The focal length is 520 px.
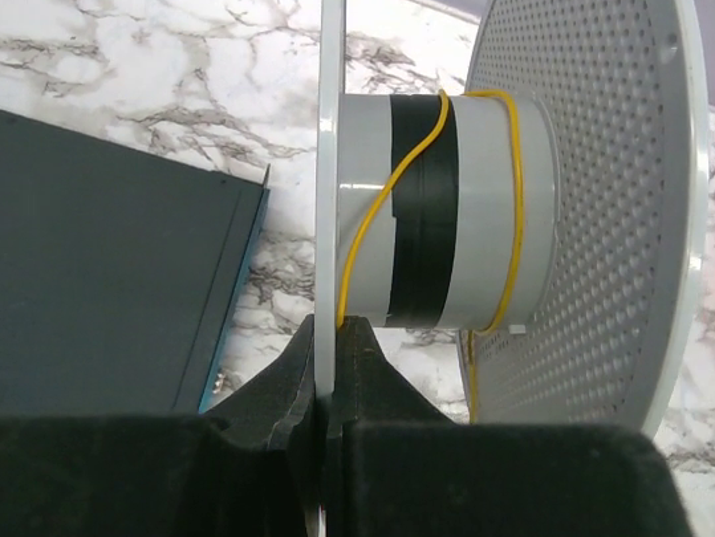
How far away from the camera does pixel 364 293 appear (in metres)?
0.153

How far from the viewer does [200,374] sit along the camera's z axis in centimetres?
36.0

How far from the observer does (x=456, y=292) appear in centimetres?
15.3

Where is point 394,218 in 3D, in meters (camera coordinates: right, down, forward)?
(0.010, -0.014, 0.146)

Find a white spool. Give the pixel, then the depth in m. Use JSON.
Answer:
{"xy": [597, 166], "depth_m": 0.120}

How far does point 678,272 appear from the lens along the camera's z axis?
3.62 inches

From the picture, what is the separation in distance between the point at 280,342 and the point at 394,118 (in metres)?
0.295

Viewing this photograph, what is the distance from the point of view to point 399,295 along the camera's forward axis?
0.508 ft

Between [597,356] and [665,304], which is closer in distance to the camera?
[665,304]

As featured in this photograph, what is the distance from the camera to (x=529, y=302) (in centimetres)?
15.1

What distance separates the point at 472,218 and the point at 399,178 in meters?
0.023

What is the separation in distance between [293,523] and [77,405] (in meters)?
0.331

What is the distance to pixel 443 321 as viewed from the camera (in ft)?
0.539

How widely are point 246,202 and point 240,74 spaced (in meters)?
0.146

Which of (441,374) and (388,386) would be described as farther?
(441,374)

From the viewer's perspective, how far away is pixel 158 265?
0.371 m

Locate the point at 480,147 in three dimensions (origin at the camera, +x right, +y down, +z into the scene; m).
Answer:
(0.035, -0.035, 0.148)

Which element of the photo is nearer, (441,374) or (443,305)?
(443,305)
